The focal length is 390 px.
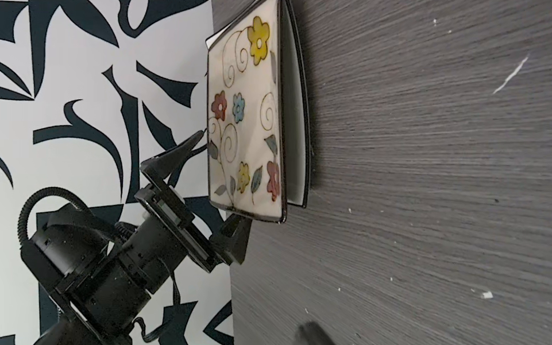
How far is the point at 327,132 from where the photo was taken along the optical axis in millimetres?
373

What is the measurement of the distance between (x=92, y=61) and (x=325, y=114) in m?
0.404

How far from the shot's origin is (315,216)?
404 millimetres

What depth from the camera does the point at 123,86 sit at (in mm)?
589

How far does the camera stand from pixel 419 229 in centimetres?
29.9

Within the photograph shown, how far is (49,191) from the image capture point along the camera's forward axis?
16.21 inches

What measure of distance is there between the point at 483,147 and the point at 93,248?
324mm

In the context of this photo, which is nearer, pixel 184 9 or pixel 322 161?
pixel 322 161

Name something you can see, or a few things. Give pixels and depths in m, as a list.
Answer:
- white plate (297, 106): 0.381 m

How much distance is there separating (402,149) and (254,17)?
0.215 meters

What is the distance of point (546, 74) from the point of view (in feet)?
0.722

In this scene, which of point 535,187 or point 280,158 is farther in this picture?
point 280,158

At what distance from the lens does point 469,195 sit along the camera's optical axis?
264 millimetres

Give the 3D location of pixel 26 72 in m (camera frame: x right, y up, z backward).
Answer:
(-0.382, 0.142, -0.514)

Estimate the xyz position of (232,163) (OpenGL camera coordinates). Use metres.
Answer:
(-0.057, 0.011, -0.476)

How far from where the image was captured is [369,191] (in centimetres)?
33.7

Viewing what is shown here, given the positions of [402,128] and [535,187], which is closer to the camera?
[535,187]

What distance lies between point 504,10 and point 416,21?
0.056 metres
